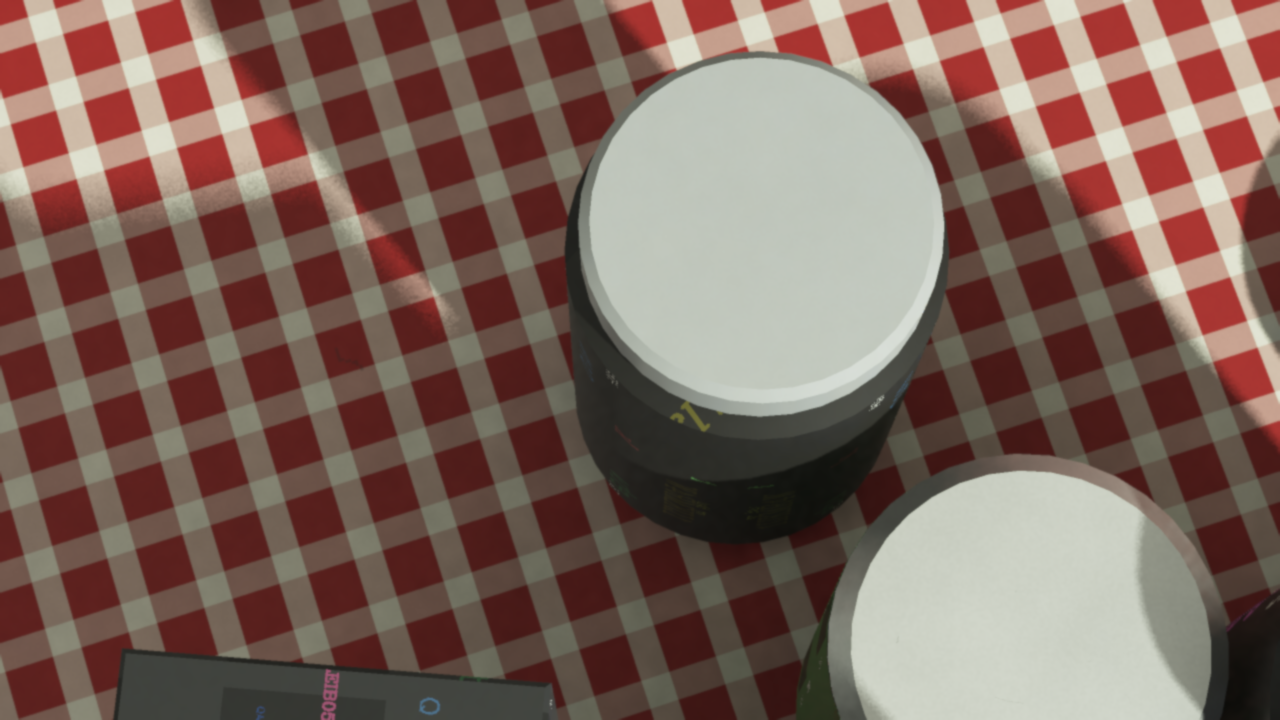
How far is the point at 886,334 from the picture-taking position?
52.0 cm

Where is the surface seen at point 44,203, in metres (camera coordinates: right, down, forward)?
(-0.136, -0.036, 0.669)

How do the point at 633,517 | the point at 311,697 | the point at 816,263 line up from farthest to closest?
the point at 633,517, the point at 816,263, the point at 311,697

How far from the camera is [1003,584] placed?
0.539m

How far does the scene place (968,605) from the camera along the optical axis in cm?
53.8

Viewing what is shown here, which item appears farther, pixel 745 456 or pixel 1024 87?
pixel 1024 87

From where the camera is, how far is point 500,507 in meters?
0.654

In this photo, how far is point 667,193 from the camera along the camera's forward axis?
52.5 cm

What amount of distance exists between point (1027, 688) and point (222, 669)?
17.4cm

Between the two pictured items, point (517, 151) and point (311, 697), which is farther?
point (517, 151)

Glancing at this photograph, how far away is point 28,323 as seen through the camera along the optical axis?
2.175 feet

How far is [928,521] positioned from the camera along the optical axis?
542mm

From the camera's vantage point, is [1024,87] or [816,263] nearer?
[816,263]

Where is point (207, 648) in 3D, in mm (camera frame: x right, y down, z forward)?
(-95, 64, 646)

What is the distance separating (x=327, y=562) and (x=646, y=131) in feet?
0.543

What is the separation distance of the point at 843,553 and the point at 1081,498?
11.6cm

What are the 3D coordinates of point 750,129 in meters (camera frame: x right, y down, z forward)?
(0.020, -0.041, 0.528)

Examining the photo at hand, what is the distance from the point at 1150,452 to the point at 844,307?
0.160 meters

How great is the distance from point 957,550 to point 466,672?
0.480 ft

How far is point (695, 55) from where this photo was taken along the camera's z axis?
0.678 m

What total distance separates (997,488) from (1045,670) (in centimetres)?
3.5

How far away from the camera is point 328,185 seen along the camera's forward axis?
0.671 m

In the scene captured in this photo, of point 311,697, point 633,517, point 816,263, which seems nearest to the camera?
point 311,697
